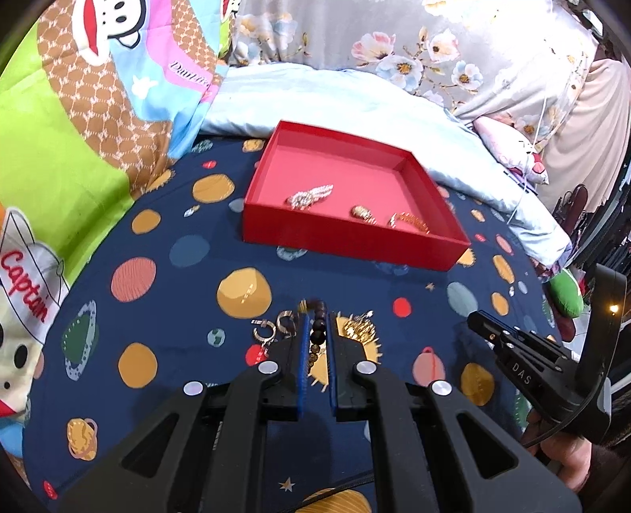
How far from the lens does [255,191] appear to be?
24.6cm

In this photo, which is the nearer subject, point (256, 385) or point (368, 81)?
point (256, 385)

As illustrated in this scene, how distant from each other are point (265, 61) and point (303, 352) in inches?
48.74

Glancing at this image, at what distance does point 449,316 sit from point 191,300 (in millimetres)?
249

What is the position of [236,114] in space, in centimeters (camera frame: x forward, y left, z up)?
(36.7, 14.0, 25.2)

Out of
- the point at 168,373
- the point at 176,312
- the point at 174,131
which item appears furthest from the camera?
the point at 174,131

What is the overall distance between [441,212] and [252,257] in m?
0.24

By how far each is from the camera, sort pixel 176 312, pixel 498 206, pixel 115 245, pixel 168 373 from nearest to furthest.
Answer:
pixel 168 373, pixel 176 312, pixel 115 245, pixel 498 206

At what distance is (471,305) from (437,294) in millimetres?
53

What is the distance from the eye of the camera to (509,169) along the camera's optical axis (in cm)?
77.8

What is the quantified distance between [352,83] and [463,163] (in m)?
0.63

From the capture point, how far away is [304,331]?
0.10 metres

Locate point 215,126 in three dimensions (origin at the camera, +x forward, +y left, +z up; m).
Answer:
(0.354, 0.173, 0.224)

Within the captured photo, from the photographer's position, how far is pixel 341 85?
80.0 cm

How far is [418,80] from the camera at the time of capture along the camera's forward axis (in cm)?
86.6

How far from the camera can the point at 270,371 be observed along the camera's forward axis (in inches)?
2.76

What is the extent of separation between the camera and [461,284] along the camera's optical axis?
26.1 cm

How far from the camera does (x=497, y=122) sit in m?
0.83

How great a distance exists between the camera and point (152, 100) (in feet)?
0.92

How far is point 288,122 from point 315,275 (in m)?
0.27

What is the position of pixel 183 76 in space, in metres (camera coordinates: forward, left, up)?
(0.354, 0.279, 0.377)

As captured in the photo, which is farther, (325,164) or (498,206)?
(498,206)
